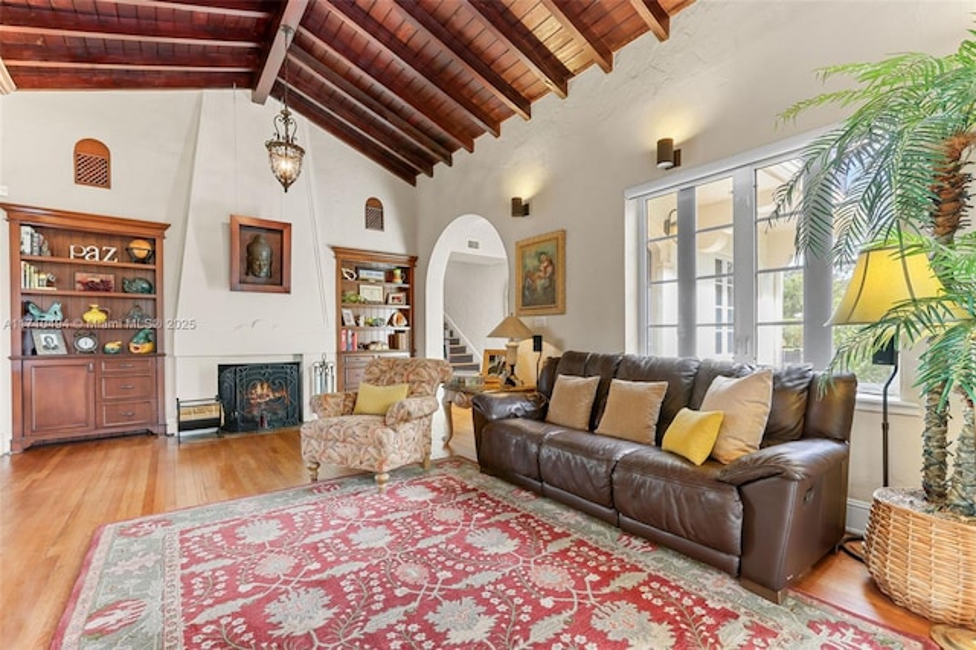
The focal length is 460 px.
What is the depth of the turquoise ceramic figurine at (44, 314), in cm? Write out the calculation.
Edge pixels: (24, 315), (63, 316)
Physical size ≈ 40.1 cm
Size in the image = √((63 - 24)² + (316 - 315)²) = 39 px
Depth = focal length × physical size / size in the image = 460 × 40.1 / 39 = 473.0 cm
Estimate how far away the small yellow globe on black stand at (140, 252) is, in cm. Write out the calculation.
Edge pixels: (126, 250), (155, 250)
Physical size ≈ 32.7 cm
Size in the image = 155 - 126 = 29 px
Depth = focal length × physical size / size in the image = 460 × 32.7 / 29 = 518.7 cm
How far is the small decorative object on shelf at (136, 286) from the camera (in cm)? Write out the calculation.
Edge pixels: (122, 284), (154, 286)
Physical size ≈ 36.3 cm
Size in the image = √((154 - 122)² + (286 - 284)²) = 32 px
Depth = focal length × physical size / size in the image = 460 × 36.3 / 32 = 521.8 cm
